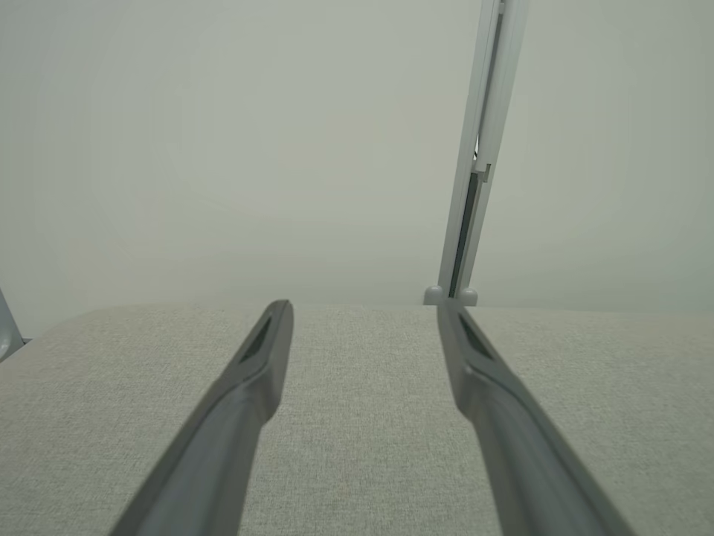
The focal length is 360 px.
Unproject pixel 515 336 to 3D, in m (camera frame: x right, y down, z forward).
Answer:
(0.181, 0.079, 0.401)

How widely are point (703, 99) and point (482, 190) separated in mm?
433

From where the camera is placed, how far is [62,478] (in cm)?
23.4

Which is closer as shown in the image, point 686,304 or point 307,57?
point 307,57

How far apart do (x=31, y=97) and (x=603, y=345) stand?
97.0 centimetres

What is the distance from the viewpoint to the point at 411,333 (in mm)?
407

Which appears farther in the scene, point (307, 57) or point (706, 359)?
point (307, 57)

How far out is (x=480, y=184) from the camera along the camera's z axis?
2.340ft

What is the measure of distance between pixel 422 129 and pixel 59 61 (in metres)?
0.635

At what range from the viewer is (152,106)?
2.152ft

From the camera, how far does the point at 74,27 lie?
60.4 cm

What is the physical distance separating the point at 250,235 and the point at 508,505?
74.7cm

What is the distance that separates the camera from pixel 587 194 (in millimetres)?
705

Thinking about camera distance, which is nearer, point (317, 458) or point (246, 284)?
point (317, 458)

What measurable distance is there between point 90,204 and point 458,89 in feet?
2.412

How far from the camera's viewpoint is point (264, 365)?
80 millimetres

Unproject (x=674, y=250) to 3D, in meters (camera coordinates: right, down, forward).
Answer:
(0.699, -0.040, 0.746)

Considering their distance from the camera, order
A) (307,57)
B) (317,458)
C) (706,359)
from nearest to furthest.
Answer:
(317,458), (706,359), (307,57)

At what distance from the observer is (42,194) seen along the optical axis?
28.23 inches

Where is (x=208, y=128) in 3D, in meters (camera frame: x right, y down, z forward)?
(-0.267, -0.251, 0.673)

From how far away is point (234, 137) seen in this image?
2.229ft

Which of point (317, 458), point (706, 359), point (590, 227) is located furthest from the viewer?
point (590, 227)

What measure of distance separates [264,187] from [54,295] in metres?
0.548
